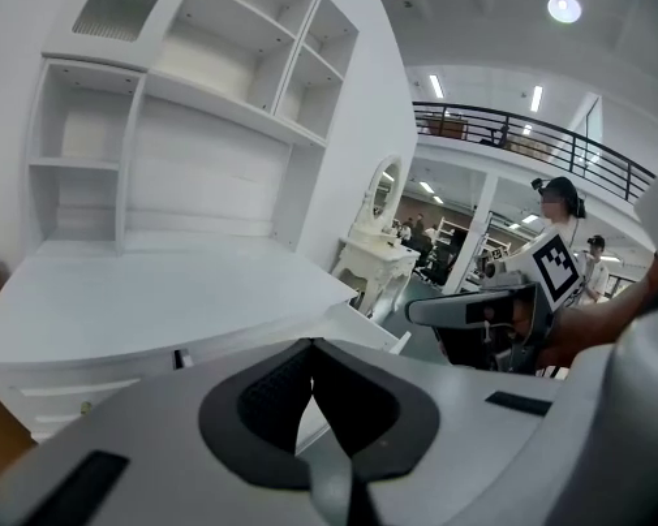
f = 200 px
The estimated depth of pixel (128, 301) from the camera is 0.293 meters.
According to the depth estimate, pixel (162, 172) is 0.542 meters from the camera.
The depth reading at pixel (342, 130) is 1.109 meters.
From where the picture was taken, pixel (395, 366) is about 0.077 meters away.
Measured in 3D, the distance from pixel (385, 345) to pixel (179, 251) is 0.760 meters.
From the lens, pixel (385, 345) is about 0.647 meters away.
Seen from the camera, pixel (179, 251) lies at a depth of 0.550 meters.
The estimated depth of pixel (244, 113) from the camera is 0.528 meters.
